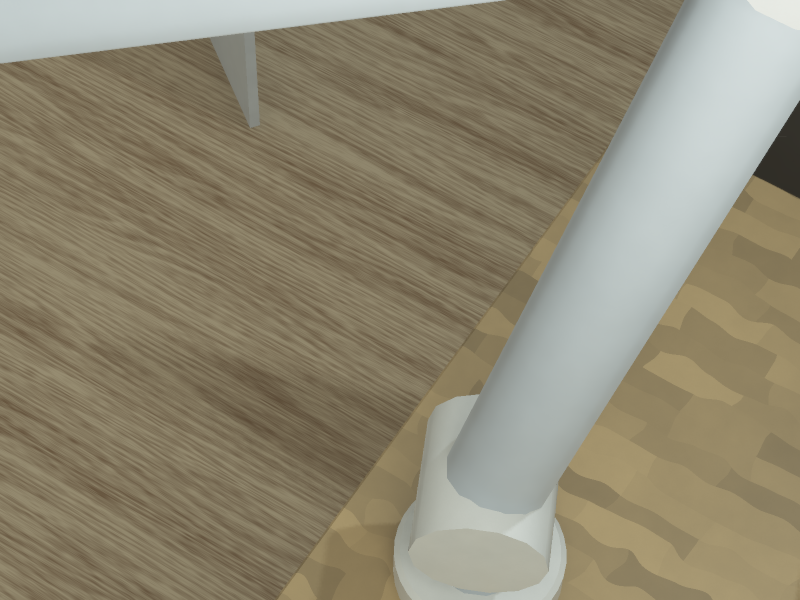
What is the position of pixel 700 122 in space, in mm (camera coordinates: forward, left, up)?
(981, -140, 82)

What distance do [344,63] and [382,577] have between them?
152.2 centimetres

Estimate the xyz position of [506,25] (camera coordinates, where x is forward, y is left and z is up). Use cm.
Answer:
(295.6, -14.9, 38.4)

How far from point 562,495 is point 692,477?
96 mm

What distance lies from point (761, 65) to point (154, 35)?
27.5 cm

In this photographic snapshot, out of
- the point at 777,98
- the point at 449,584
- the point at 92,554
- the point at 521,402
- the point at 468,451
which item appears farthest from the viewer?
the point at 92,554

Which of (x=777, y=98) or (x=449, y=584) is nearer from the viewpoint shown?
(x=777, y=98)

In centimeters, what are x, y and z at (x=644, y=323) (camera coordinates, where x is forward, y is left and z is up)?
(113.6, -13.2, -1.3)

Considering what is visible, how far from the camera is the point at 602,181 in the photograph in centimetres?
106.9

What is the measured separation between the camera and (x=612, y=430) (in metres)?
1.553

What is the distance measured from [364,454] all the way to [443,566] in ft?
3.970

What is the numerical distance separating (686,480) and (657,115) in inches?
22.82

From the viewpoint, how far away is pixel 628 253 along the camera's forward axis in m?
1.078

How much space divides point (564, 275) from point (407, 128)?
173.9cm

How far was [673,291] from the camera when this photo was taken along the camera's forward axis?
44.08 inches

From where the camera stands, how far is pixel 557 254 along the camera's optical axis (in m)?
1.142

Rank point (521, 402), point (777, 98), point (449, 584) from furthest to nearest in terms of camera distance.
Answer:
point (449, 584), point (521, 402), point (777, 98)

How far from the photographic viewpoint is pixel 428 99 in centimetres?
288.3

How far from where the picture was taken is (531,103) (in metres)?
2.883

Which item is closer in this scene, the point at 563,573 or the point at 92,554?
the point at 563,573

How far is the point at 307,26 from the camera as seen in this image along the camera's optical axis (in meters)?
2.948

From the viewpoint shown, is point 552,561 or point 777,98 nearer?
point 777,98

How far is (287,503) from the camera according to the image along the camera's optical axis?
8.355ft
